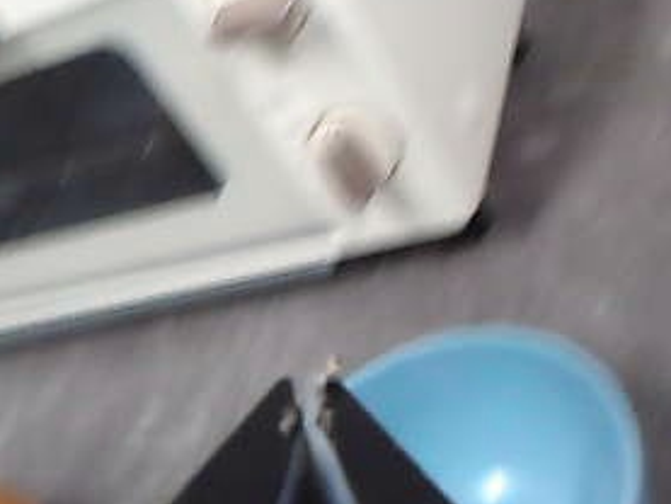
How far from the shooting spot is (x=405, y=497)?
100 mm

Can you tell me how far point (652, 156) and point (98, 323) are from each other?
11.71 inches

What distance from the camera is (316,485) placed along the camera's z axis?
0.113 m

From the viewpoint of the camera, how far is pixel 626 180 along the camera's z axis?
46.9cm

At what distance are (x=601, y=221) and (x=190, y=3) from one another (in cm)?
19.1

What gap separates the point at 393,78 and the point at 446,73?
52mm

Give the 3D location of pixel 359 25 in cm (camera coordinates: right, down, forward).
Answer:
(0.9, -8.2, 38.9)

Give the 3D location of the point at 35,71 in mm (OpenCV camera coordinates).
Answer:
(-124, -74, 444)

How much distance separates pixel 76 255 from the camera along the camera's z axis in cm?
52.8

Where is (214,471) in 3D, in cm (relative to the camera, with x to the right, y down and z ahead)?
(-1.2, 2.1, 10.5)

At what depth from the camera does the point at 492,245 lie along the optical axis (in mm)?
477

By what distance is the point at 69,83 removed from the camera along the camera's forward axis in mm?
445

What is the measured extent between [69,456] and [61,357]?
0.082 meters

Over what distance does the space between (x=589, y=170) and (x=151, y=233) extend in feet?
0.659

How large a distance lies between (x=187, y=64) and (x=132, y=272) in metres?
0.140

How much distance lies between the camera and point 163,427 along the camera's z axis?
493 mm

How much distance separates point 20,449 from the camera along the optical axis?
1.752 feet

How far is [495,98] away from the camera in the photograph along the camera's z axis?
19.54 inches
